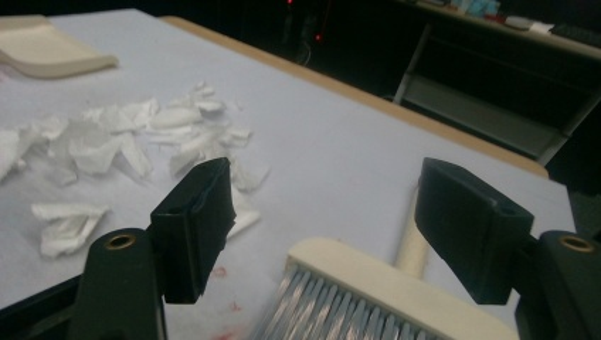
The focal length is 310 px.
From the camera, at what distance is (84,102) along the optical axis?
33.5 centimetres

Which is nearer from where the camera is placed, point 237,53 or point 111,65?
point 111,65

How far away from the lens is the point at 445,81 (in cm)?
155.1

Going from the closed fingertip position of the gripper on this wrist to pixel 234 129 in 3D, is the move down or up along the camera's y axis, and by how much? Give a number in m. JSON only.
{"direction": "up", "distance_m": 0.052}

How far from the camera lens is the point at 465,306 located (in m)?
0.212

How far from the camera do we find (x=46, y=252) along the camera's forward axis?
0.197 metres

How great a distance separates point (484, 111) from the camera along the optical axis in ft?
5.026

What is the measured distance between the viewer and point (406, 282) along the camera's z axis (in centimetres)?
21.9

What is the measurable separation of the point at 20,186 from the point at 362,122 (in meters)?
0.361

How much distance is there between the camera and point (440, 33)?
4.791ft

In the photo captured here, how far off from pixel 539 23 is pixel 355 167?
133.7 centimetres

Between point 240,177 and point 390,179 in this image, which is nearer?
point 240,177

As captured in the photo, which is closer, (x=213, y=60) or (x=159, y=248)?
(x=159, y=248)

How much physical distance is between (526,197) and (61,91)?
545mm

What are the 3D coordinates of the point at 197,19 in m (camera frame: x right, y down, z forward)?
(-0.464, -0.684, 1.391)

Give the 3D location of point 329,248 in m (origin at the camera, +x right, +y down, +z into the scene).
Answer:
(0.022, 0.059, 0.232)

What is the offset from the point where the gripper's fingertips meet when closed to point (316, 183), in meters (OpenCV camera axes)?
(0.008, 0.007, 0.191)

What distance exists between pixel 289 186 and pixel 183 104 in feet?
0.554

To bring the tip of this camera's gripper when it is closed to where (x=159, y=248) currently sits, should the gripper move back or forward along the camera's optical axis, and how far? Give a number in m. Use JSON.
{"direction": "back", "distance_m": 0.045}

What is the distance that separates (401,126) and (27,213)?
1.352ft

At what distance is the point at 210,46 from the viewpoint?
542 millimetres

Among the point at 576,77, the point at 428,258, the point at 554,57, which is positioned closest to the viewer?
the point at 428,258

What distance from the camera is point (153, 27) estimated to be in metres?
0.559

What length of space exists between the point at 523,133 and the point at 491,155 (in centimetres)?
131.6

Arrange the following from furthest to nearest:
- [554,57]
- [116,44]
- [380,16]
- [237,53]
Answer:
[380,16] → [554,57] → [237,53] → [116,44]

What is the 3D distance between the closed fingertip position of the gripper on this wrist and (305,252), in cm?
12.5

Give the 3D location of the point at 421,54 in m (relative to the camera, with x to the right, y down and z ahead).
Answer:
(0.613, -0.580, 1.544)
